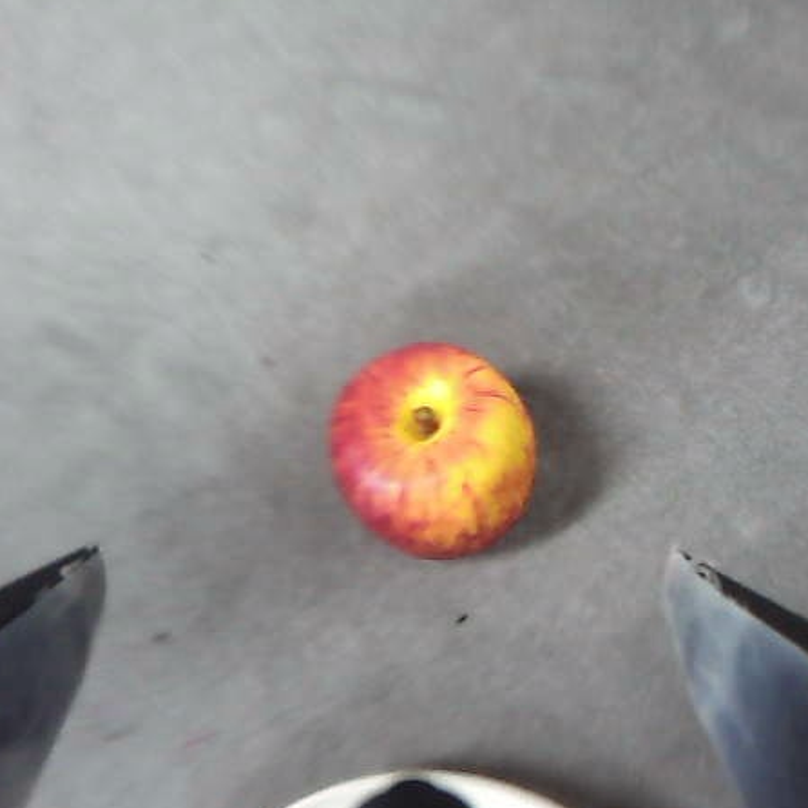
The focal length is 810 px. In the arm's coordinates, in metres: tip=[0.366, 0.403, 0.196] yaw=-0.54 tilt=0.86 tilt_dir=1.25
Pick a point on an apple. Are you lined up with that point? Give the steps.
Apple: at (435, 448)
Going straight down, the gripper lands at: (516, 703)
Gap right in the image ≈ -0.014 m
Gap up in the image ≈ 0.068 m
Image right, in the arm's axes = (cos(yaw), sin(yaw)) = (cos(-0.54), sin(-0.54)) = (0.858, -0.514)
Image up, in the arm's axes = (-sin(yaw), cos(yaw)) = (0.514, 0.858)
Move = gap right × image right + gap up × image up = -0.014 × (0.858, -0.514) + 0.068 × (0.514, 0.858) = (0.023, 0.066) m
New position = tip + move = (0.366, 0.403) + (0.023, 0.066) = (0.389, 0.469) m
Length of the move = √(0.023² + 0.066²) = 0.070 m
Lined up (within 0.02 m)? 0.070 ≥ 0.02, so no
